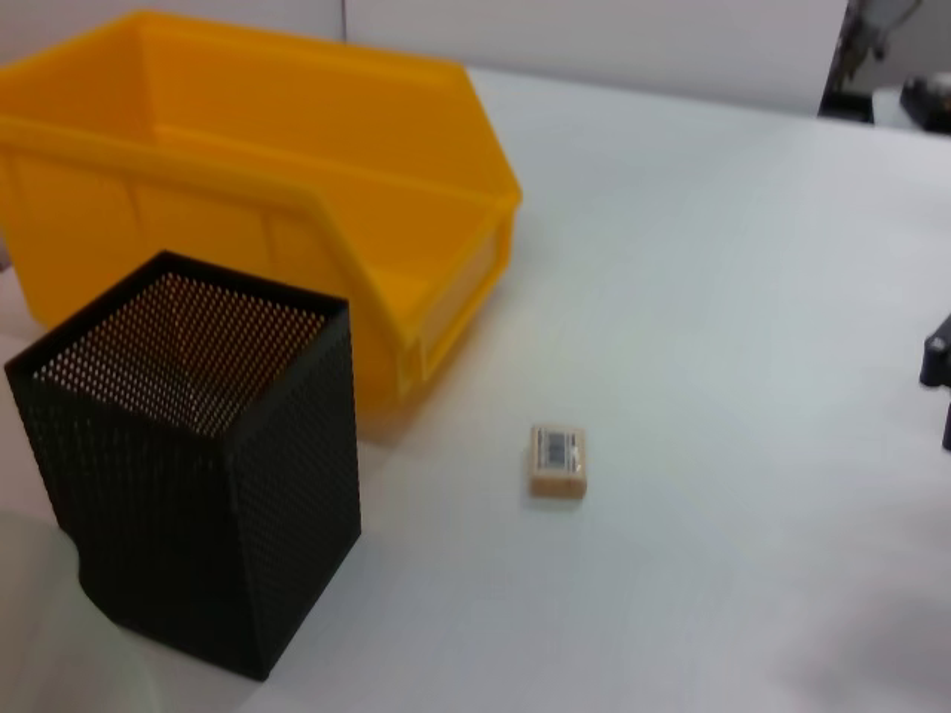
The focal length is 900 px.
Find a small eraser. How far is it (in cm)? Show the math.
Pixel: (556, 467)
Opposite edges: (531, 461), (584, 461)
Apparent size = 584 - 531 = 53 px
Physical size ~ 2.2 cm
Distance = focal length * physical size / apparent size = 900 * 2.2 / 53 = 37.4 cm
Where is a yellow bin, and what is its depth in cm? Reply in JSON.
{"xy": [329, 167], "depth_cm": 47.3}
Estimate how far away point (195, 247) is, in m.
0.366
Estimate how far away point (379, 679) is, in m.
0.302
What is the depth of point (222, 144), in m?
0.489
